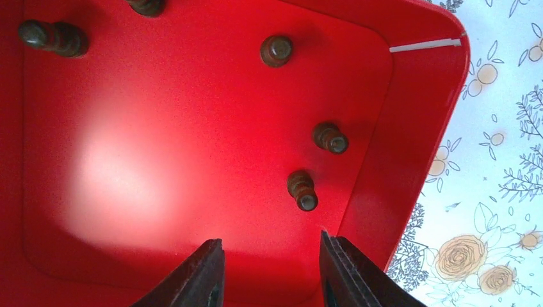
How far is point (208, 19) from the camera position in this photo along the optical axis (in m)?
0.14

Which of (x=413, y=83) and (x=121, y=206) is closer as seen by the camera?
(x=413, y=83)

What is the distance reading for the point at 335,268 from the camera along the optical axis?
0.08 metres

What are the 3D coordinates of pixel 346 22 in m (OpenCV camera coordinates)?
(0.038, -0.069, 0.142)

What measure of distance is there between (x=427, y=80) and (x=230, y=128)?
0.321ft

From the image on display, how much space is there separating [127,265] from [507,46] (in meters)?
0.26

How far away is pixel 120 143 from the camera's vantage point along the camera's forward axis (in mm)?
148

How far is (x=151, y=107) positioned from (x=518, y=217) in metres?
0.25

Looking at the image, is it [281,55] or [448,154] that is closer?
[281,55]

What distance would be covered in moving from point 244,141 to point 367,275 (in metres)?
0.10

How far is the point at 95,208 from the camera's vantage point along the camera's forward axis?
15.8 centimetres

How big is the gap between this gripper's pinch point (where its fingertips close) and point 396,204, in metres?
0.06

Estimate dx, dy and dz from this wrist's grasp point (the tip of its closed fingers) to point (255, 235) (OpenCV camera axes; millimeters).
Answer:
(-13, 16, 78)

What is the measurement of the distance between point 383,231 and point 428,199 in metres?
0.07

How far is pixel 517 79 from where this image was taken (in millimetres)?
162

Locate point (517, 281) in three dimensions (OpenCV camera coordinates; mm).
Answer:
(189, 97, 210)

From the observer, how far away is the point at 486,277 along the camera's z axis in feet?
0.68

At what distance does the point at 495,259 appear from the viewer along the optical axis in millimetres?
201

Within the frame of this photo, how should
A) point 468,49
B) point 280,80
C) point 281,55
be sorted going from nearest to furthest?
point 468,49 < point 281,55 < point 280,80

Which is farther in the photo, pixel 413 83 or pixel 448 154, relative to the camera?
pixel 448 154

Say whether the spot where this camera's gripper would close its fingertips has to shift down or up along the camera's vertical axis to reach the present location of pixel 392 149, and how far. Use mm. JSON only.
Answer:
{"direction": "up", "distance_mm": 37}

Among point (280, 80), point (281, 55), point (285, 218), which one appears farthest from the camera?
point (285, 218)

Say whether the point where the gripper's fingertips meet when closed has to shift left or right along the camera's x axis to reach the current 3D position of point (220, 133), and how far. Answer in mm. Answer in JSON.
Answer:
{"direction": "left", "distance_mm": 31}

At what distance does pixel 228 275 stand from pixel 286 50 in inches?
5.64

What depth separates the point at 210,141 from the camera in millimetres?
153

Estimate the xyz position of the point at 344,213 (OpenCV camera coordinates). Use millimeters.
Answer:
(46, 37, 175)

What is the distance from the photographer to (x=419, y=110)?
0.12m
